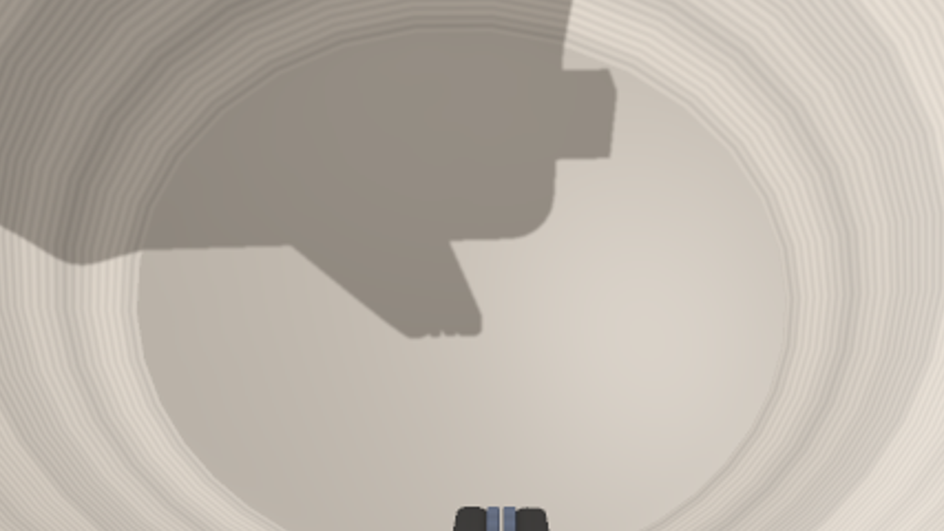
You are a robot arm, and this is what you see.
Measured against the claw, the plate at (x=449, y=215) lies left.
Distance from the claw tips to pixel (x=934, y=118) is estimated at 104 millimetres.
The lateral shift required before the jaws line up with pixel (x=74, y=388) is 94 millimetres to the left.
